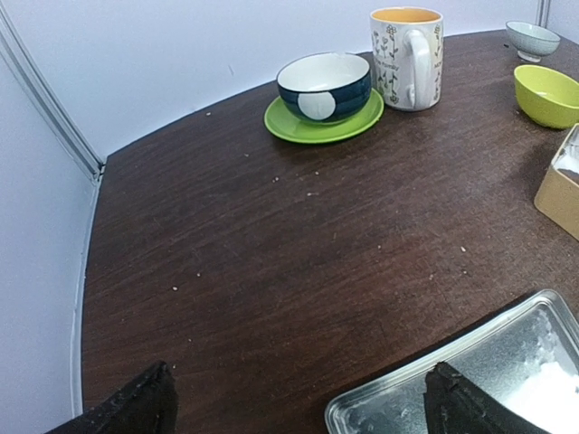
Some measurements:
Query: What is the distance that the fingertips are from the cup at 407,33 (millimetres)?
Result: 329 mm
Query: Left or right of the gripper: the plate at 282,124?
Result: Left
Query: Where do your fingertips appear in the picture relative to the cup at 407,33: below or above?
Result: Below
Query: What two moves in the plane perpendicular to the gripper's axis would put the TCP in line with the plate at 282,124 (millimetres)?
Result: 22 mm left, 52 mm up
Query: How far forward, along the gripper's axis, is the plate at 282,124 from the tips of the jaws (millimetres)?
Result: 317 mm
